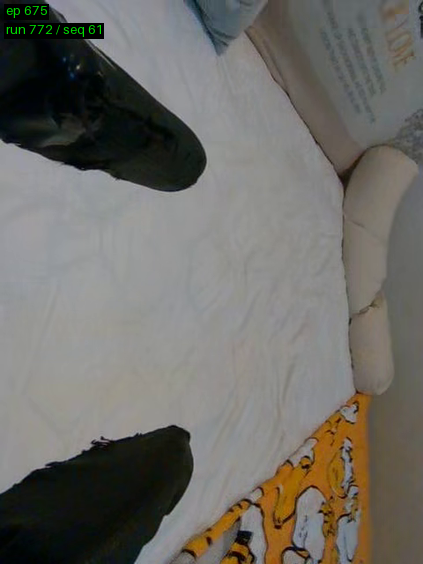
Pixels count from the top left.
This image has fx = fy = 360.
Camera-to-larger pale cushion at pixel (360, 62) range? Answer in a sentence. The camera's distance to the larger pale cushion at pixel (360, 62) comes out to 701mm.
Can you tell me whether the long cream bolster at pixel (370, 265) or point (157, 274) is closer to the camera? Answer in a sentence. Of the long cream bolster at pixel (370, 265) and point (157, 274), the one in front from the camera's view is point (157, 274).
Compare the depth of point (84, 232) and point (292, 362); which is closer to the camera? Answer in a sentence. Out of point (84, 232) and point (292, 362), closest to the camera is point (84, 232).
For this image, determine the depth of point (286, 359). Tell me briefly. The z-distance from the camera to point (286, 359) is 667mm.
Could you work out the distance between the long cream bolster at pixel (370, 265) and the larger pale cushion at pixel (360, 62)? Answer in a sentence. The vector from the long cream bolster at pixel (370, 265) to the larger pale cushion at pixel (360, 62) has a length of 554mm.
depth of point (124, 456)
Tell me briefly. Looking through the camera, point (124, 456) is about 89mm away.
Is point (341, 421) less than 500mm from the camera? nope
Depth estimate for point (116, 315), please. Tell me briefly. From the lens, point (116, 315) is about 336mm away.
